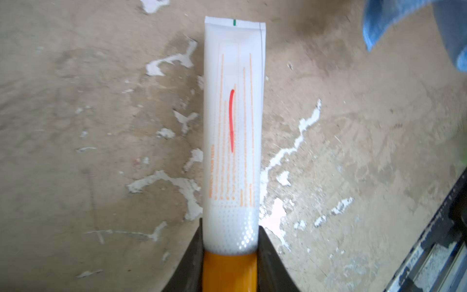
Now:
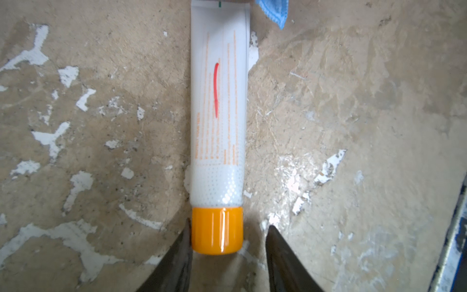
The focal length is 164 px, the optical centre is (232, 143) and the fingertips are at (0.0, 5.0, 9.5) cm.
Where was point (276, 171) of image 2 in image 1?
[311, 196]
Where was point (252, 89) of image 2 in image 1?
[310, 137]
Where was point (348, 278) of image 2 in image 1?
[335, 276]
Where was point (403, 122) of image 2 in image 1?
[391, 194]
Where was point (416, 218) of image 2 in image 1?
[381, 256]
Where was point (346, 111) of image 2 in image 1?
[360, 174]
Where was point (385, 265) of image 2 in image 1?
[356, 277]
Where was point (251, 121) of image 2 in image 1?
[304, 158]
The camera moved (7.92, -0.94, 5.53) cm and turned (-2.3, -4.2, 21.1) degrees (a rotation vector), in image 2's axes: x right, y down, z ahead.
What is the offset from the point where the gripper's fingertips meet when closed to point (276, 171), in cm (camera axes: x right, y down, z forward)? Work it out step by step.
In image 1: (311, 196)
Lens distortion: small
Corrected for the turn = (311, 196) rotated by (2.3, 4.2, -21.1) degrees = (339, 156)
Disparity in x = 339 − 276 = 63 px
Pixels from centre = 339 − 232 = 107 px
Depth = (focal length × move right − pixels from centre × move ahead) / disparity = (164 × 7.92 − 107 × 5.53) / 63 = (1298.88 − 591.71) / 63 = 707.17 / 63 = 11.2 cm
Right of the camera = (x − centre x) × depth / focal length = (276 − 232) × 11.2 / 164 = 3.0 cm
Down from the camera = (y − centre y) × depth / focal length = (171 − 143) × 11.2 / 164 = 1.9 cm
Offset = (right, down, depth) − fingertips = (3.0, 1.9, 11.2) − (0.0, 5.0, 9.5) = (3.0, -3.1, 1.7) cm
Between the fingers? no
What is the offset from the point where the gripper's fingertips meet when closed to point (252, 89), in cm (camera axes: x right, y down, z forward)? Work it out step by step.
In image 1: (310, 137)
Lens distortion: small
Corrected for the turn = (310, 137) rotated by (2.3, 4.2, -21.1) degrees = (316, 99)
Disparity in x = 316 − 252 = 64 px
Pixels from centre = 316 − 232 = 84 px
Depth = (focal length × move right − pixels from centre × move ahead) / disparity = (164 × 7.92 − 84 × 5.53) / 64 = (1298.88 − 464.52) / 64 = 834.36 / 64 = 13.0 cm
Right of the camera ≈ 1.6 cm
Down from the camera ≈ -4.0 cm
Offset = (right, down, depth) − fingertips = (1.6, -4.0, 13.0) − (0.0, 5.0, 9.5) = (1.6, -9.0, 3.5) cm
Between the fingers? no
